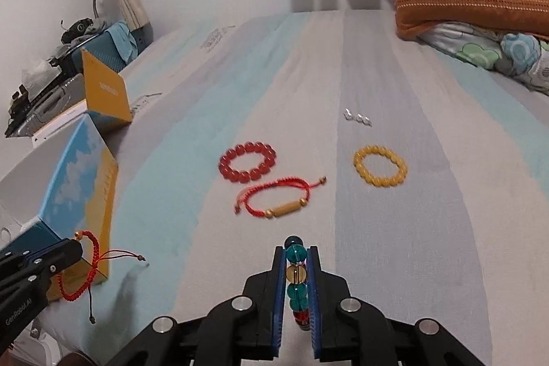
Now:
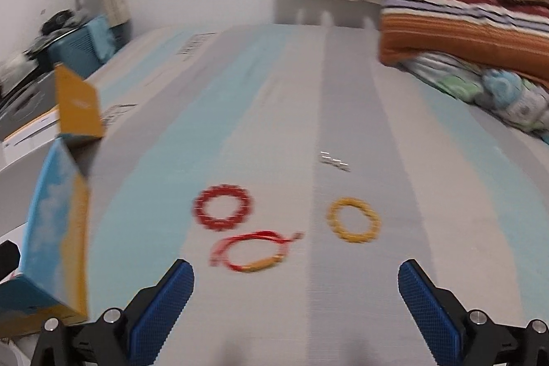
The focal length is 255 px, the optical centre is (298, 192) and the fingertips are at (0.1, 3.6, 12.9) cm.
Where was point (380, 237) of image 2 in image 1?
[408, 181]
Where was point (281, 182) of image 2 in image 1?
[305, 137]
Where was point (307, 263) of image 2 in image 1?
[334, 206]
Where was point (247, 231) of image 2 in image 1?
[272, 180]
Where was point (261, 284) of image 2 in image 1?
[287, 226]
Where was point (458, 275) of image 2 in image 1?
[492, 215]
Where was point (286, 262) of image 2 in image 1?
[312, 205]
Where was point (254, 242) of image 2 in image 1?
[279, 189]
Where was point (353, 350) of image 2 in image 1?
[386, 283]
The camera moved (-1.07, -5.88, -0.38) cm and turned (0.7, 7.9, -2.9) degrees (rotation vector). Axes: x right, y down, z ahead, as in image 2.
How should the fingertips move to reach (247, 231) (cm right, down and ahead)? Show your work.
In image 1: (272, 180)
Lens distortion: small
With the camera's turn undone = (272, 180) rotated by (-0.7, -7.9, 2.9) degrees = (236, 181)
Disparity in y = 181 - 231 = -50 px
Pixels from centre = 181 - 192 = -11 px
Depth = (focal length × move down - pixels from centre × move ahead) / disparity = (255 × (-5.88) - (-11) × (-0.38)) / (-50) = (-1499.4 - 4.18) / (-50) = -1503.58 / (-50) = 30.1 cm
Right of the camera ≈ -6.1 cm
Down from the camera ≈ 4.7 cm
From the fingertips = (right, down, depth) - fingertips = (-6.1, 4.7, 30.1) - (0.1, 3.6, 12.9) = (-6.2, 1.1, 17.2) cm
Between the fingers? no
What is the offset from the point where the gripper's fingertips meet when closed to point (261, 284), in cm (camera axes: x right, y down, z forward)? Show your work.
In image 1: (287, 226)
Lens distortion: too large to triangulate
Estimated depth ≈ 25.1 cm
Right of the camera ≈ -3.8 cm
Down from the camera ≈ 9.5 cm
From the fingertips = (right, down, depth) - fingertips = (-3.8, 9.5, 25.1) - (0.1, 3.6, 12.9) = (-3.9, 5.9, 12.2) cm
Between the fingers? no
